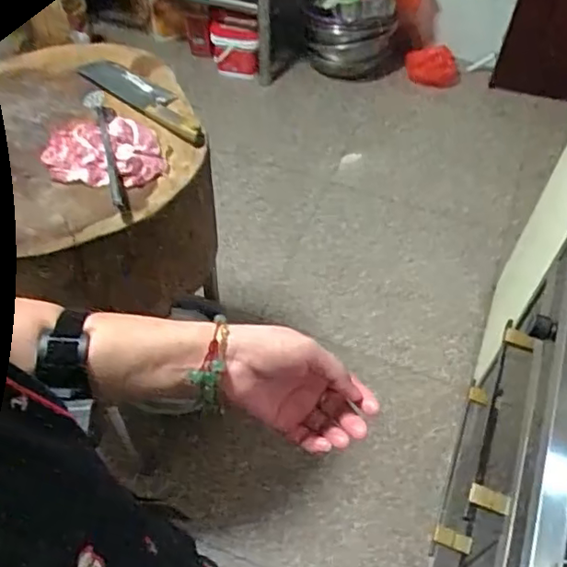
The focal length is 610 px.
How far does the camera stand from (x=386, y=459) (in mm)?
1489

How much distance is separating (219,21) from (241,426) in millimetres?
1628

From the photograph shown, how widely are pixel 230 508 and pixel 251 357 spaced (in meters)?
1.068

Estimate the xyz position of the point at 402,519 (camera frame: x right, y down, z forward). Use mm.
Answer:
(271, 537, 1383)

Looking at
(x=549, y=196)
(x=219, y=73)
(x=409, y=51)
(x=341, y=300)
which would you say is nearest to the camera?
(x=549, y=196)

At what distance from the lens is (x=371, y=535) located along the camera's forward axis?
136.8cm

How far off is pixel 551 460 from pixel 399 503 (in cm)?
49.2

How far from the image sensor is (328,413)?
51.9cm

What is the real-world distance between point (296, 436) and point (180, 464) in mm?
1057

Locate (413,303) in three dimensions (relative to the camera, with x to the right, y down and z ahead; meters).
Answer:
(0.377, 0.057, 1.758)

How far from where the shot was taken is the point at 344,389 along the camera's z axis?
495 millimetres

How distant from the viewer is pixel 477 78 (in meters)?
2.388

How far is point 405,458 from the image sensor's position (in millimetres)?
1489

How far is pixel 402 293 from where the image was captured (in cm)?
177.4

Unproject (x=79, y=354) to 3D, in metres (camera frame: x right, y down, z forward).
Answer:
(-0.156, 0.055, 0.465)

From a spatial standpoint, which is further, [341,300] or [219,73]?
[219,73]

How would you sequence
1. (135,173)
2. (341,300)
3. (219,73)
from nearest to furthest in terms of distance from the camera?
(135,173), (341,300), (219,73)

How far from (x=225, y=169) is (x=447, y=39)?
1056 mm

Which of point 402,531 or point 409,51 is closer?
point 402,531

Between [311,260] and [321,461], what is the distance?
63.1cm

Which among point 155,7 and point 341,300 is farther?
point 155,7

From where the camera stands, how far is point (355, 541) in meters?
1.359

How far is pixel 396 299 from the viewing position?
5.803 feet
